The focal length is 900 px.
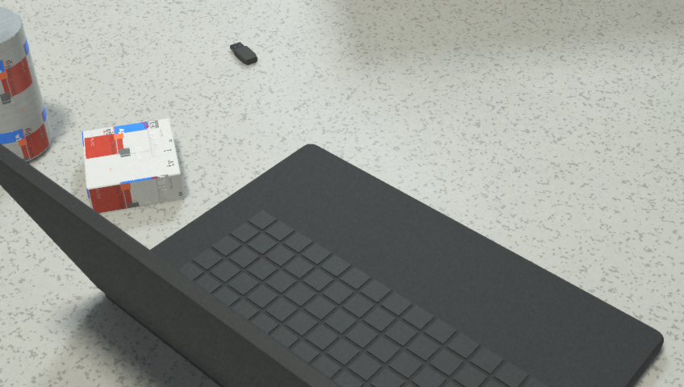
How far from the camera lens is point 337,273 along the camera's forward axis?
25.75 inches

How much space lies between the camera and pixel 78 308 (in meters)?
0.646

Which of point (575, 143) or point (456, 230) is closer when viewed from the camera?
point (456, 230)

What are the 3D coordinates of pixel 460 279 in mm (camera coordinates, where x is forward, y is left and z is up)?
(651, -86, -62)

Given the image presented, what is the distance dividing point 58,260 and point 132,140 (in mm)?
123

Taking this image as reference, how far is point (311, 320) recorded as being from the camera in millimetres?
620

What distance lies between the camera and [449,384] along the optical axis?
0.579 metres

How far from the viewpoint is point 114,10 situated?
972 millimetres

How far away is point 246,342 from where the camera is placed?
0.365m

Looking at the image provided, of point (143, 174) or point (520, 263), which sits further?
point (143, 174)

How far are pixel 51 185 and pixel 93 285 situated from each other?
9.51 inches

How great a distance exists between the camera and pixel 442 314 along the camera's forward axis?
625 millimetres

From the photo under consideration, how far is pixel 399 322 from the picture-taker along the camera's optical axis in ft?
2.029

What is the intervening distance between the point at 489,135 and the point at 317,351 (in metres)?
0.294

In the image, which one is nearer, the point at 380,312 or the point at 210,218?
the point at 380,312

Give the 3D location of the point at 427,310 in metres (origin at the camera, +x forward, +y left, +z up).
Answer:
(0.628, -0.060, -0.082)

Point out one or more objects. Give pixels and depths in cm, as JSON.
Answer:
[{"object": "box", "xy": [131, 166], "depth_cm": 72.6}, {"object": "laptop", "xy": [342, 288], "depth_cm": 64.3}]

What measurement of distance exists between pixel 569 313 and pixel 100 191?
36.8cm
